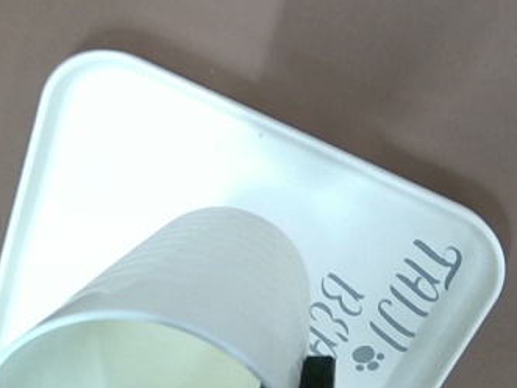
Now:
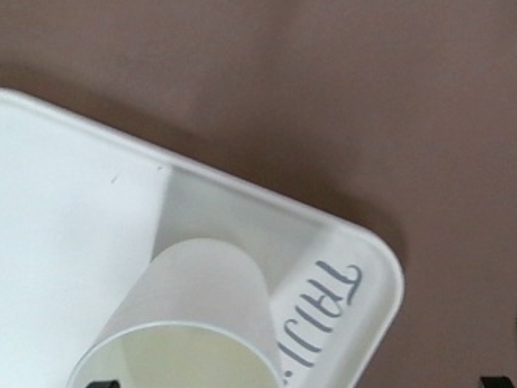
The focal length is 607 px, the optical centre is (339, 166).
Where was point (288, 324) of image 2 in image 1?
[382, 305]
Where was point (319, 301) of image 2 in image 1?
[415, 282]
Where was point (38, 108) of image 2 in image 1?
[151, 71]
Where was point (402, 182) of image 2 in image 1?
[509, 161]
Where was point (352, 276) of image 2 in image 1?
[451, 258]
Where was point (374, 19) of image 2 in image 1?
out of view
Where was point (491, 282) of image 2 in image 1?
out of view
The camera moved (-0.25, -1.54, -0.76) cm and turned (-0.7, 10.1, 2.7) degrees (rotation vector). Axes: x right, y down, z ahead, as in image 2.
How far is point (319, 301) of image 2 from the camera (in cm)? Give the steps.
In image 1: (415, 282)
Lens distortion: small
Corrected for the turn = (415, 282) rotated by (0.7, -10.1, -2.7) degrees = (313, 272)
Shift in y = 272 - 301 = -29 px
Pixels from centre = 272 - 166 = 106 px
Depth = (focal length × move down - pixels from centre × move ahead) / shift = (607 × (-1.54) - 106 × (-0.76)) / (-29) = (-934.78 - (-80.56)) / (-29) = -854.22 / (-29) = 29.5 cm
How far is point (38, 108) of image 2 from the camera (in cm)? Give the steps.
In image 1: (151, 71)
Lens distortion: small
Corrected for the turn = (151, 71) rotated by (0.7, -10.1, -2.7) degrees = (20, 68)
Shift in y = 68 - 108 = -40 px
Pixels from centre = 68 - 166 = -98 px
Depth = (focal length × move down - pixels from centre × move ahead) / shift = (607 × (-1.54) - (-98) × (-0.76)) / (-40) = (-934.78 - 74.48) / (-40) = -1009.26 / (-40) = 25.2 cm
